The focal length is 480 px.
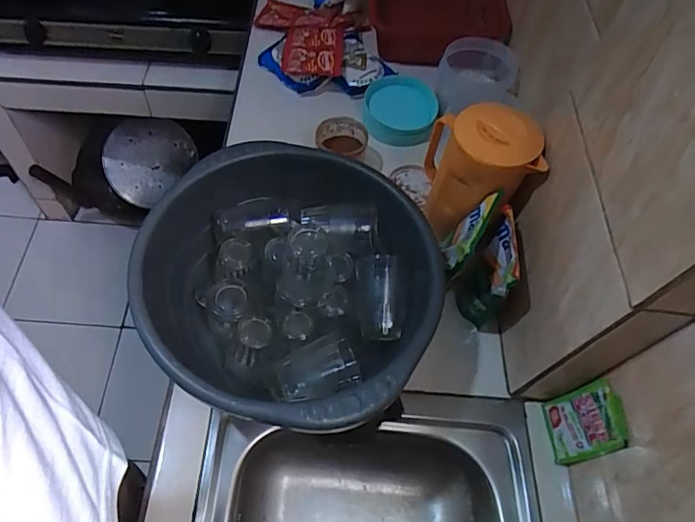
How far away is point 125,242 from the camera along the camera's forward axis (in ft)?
5.537

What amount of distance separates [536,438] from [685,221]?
34.5cm

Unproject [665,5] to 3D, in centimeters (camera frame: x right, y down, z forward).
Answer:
(26.4, -21.5, 45.2)

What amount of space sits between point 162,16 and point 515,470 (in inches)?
47.43

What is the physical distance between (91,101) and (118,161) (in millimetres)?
341

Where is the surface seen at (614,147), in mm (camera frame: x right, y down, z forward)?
(251, -108, 502)

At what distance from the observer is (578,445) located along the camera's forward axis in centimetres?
58.6

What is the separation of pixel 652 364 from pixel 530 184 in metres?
0.256

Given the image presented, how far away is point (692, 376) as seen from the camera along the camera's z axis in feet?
1.461

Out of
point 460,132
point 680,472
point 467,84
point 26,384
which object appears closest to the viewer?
point 26,384

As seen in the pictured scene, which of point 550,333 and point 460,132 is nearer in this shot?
point 550,333

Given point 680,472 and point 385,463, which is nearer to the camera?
point 680,472

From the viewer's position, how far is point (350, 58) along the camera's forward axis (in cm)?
97.3

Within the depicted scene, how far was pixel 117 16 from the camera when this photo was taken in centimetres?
111.5

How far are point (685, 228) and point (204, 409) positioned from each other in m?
0.554

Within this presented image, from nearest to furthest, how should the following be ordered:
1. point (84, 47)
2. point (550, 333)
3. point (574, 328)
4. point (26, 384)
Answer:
1. point (26, 384)
2. point (574, 328)
3. point (550, 333)
4. point (84, 47)

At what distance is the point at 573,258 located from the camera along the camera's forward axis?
558 mm

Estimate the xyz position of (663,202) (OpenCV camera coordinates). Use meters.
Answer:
(0.251, -0.046, 0.424)

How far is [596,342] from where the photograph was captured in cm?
50.6

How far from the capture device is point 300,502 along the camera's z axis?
2.119 ft

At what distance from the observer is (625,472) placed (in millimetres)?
518

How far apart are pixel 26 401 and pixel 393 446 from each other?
0.548 m

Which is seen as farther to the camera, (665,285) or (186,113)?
(186,113)
